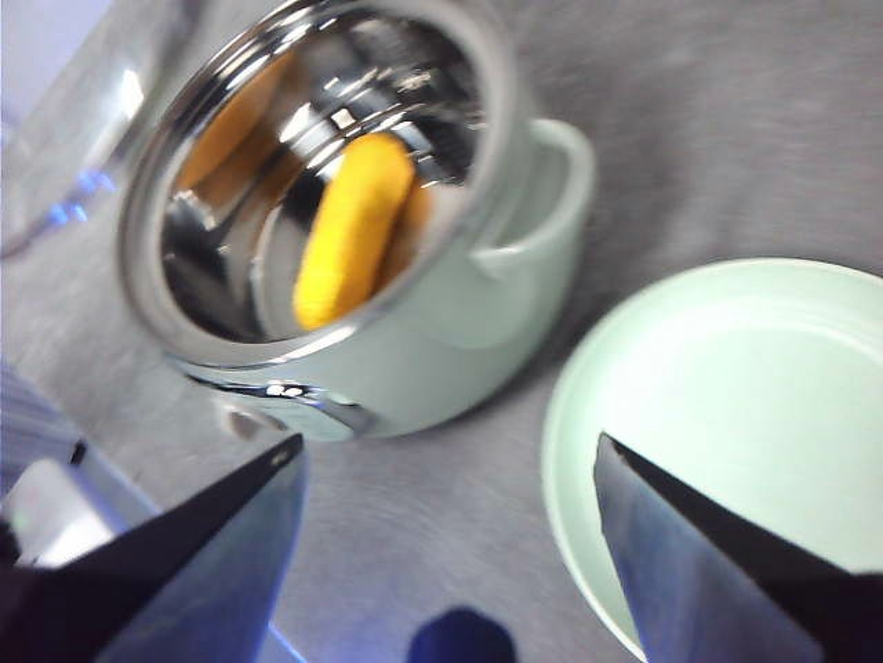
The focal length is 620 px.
[request] 50 cm forward along the gripper axis — would that still leave it short of the yellow corn?
[reply] Nope
[request] Is the pointing axis of your fingers within 2 cm of the yellow corn?
[reply] Nope
